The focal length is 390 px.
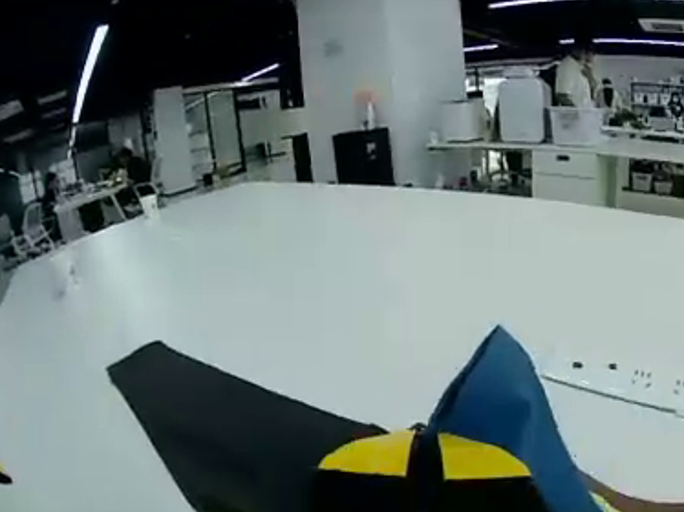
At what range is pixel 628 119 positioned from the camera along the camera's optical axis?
11.890ft

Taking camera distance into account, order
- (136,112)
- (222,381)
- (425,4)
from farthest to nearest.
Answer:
(136,112) > (425,4) > (222,381)

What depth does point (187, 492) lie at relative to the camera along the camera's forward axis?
0.763 ft

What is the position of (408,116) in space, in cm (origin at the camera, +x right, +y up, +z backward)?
(43.8, 97.4, -252.6)

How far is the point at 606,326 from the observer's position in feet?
1.08

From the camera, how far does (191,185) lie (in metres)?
5.63

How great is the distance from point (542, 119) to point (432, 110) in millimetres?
966

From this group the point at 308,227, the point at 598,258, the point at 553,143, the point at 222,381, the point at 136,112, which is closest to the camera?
the point at 222,381

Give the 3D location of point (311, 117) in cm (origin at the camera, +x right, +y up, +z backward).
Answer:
(-27.3, 110.6, -298.0)

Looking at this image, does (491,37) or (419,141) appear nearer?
(419,141)

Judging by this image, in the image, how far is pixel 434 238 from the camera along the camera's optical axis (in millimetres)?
670

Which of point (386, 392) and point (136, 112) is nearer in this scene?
point (386, 392)

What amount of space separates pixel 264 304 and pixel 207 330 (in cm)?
8.8

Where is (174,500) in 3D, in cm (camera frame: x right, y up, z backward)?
(-13.4, -17.7, -22.6)

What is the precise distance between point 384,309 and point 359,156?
2.18 meters

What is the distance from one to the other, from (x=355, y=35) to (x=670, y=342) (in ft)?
9.04

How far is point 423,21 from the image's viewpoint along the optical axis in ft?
8.04

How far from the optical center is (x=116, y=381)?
0.38 m

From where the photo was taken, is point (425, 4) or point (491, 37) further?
point (491, 37)

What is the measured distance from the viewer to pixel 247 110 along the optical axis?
18.832 feet

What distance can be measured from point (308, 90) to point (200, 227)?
2.27 m

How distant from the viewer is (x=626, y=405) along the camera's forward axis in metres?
0.23

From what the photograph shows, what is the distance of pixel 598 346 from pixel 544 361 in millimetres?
63
